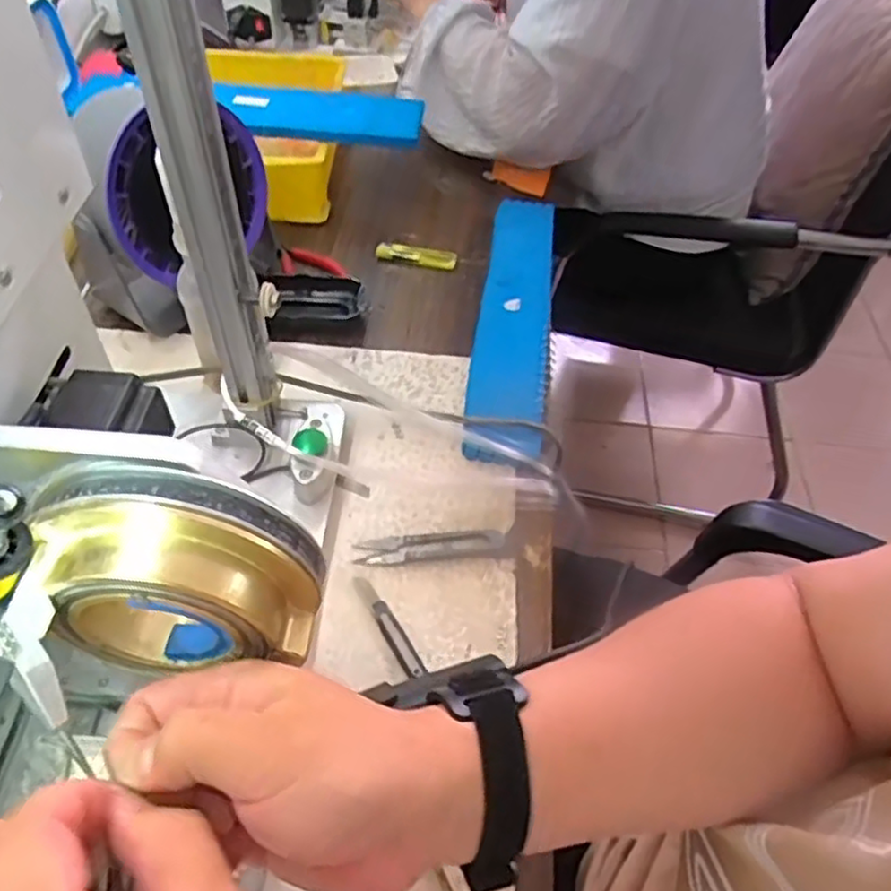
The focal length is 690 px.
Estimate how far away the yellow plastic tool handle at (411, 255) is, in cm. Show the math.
Opposite edges: (375, 249), (457, 262)
True span ≈ 8.2 cm
Span in pixels = √((457 − 375)² + (262 − 249)²) = 83 px
Depth = focal length × true span / span in pixels = 690 × 8.2 / 83 = 68.2 cm
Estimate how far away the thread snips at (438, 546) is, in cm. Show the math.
Opposite edges: (356, 557), (506, 544)
True span ≈ 10.5 cm
Span in pixels = √((506 − 356)² + (557 − 544)²) = 151 px
Depth = focal length × true span / span in pixels = 690 × 10.5 / 151 = 48.0 cm
